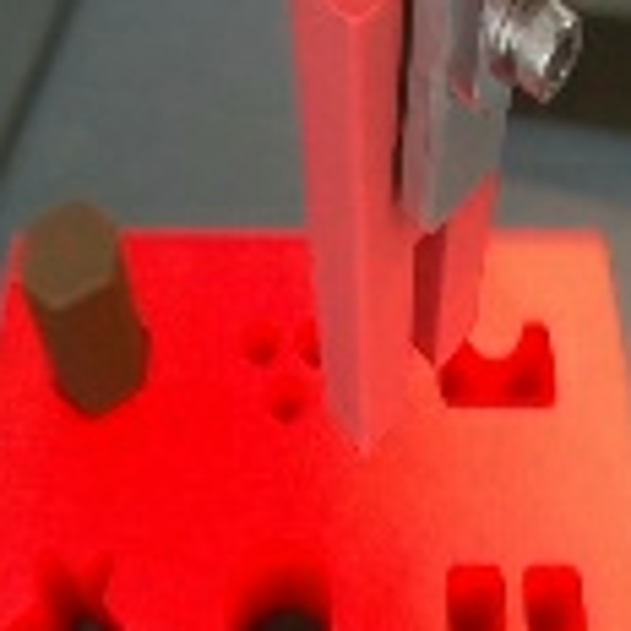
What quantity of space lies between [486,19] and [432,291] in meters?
0.074

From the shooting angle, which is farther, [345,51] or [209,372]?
[209,372]

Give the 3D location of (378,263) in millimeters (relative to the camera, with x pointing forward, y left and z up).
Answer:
(145, -11, 7)

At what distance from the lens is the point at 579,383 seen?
0.302 m

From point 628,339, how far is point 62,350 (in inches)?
9.32

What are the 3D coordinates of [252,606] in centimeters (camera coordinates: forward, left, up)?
(29.6, 2.1, -7.5)

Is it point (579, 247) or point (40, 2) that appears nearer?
point (579, 247)

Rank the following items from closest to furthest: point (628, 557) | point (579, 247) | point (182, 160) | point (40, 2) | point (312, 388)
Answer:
point (628, 557), point (312, 388), point (579, 247), point (182, 160), point (40, 2)

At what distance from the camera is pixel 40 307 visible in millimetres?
261

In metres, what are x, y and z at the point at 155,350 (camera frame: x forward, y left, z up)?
(0.310, 0.058, -0.010)

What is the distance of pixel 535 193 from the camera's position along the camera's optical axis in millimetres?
404

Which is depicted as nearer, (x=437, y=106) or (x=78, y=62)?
(x=437, y=106)

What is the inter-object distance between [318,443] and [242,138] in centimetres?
16.6

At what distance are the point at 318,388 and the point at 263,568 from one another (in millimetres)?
50

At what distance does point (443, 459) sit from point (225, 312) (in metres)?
0.090

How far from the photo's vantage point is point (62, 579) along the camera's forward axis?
0.283 meters

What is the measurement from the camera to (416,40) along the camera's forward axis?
11.7 centimetres

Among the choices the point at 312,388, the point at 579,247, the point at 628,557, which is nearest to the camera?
the point at 628,557

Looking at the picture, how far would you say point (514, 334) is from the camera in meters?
0.311

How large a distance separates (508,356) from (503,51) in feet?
0.683

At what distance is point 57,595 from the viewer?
28.3 centimetres

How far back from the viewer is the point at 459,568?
0.275 meters

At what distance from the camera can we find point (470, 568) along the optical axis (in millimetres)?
275
